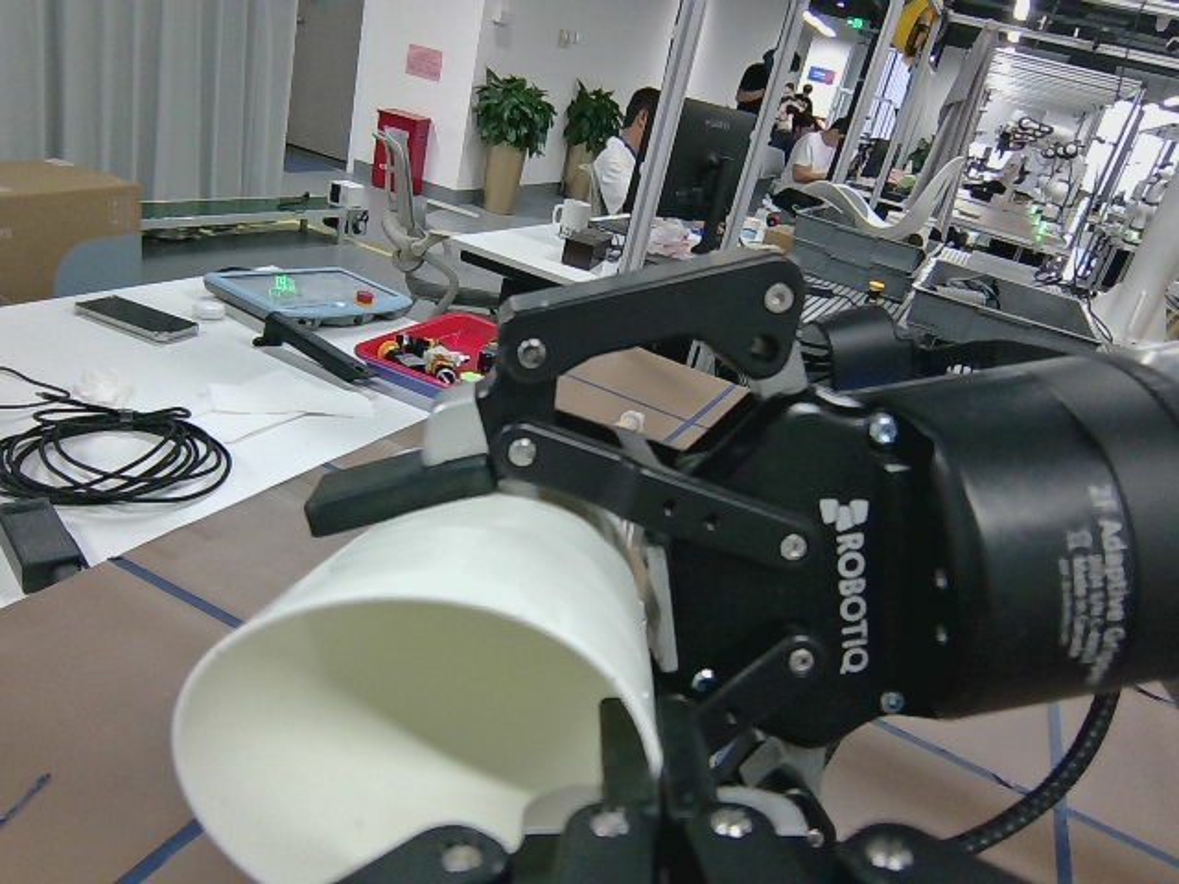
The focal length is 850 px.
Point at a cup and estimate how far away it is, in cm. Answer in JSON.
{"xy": [419, 689], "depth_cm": 18.2}
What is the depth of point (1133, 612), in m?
0.158
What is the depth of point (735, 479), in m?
0.173
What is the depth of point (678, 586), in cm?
17.7
